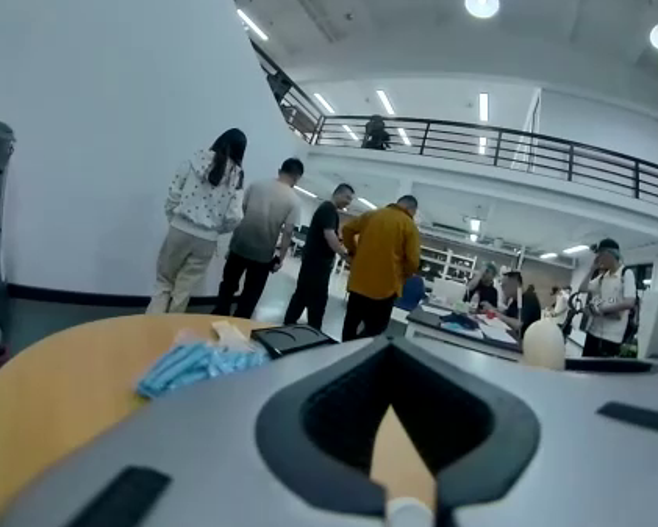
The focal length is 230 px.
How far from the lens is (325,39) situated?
386.1 centimetres

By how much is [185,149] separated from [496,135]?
4.43 metres

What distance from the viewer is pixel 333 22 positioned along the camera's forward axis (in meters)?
3.42

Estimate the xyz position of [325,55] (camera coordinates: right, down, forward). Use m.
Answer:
(-0.348, -4.544, 4.115)

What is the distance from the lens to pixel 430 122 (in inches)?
132.44

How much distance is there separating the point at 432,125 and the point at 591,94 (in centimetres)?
302.7

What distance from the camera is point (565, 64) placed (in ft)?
5.75

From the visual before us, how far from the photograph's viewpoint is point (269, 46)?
173.30 inches

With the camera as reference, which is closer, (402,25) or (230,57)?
(230,57)

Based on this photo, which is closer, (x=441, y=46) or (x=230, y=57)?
(x=230, y=57)

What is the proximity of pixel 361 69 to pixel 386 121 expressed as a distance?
1348 mm

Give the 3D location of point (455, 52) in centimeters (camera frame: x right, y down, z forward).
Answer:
(207.0, -380.3, 276.8)

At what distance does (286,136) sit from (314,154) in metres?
1.99

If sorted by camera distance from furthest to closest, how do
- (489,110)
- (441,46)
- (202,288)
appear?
(489,110) → (441,46) → (202,288)

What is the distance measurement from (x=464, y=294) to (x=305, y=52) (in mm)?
6001

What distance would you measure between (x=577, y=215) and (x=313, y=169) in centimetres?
463.0

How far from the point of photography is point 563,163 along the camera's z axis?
2248mm

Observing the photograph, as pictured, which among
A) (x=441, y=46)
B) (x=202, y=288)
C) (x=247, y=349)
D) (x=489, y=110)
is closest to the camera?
(x=247, y=349)

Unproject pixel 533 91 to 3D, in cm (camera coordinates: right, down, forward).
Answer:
(375.0, -325.0, 260.2)

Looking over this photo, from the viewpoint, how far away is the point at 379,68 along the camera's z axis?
370.0 cm

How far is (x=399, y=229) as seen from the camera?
5.514 feet

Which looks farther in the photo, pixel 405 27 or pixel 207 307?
pixel 405 27

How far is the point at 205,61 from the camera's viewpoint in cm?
136.9
